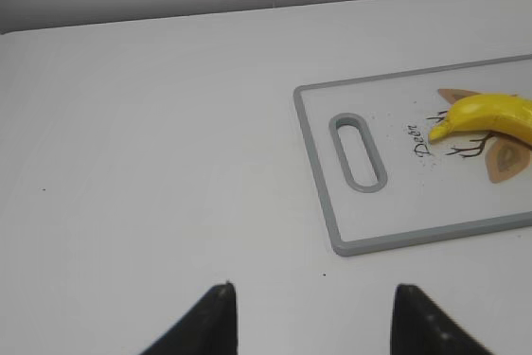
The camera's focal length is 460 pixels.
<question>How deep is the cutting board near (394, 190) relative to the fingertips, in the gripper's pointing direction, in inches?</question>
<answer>11.9 in</answer>
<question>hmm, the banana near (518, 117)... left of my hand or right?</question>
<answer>Right</answer>
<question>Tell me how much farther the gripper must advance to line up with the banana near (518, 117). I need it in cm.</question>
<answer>34.3 cm</answer>
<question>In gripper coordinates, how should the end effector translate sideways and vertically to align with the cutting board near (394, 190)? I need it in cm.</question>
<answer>Right by 7.8 cm / down by 7.3 cm</answer>
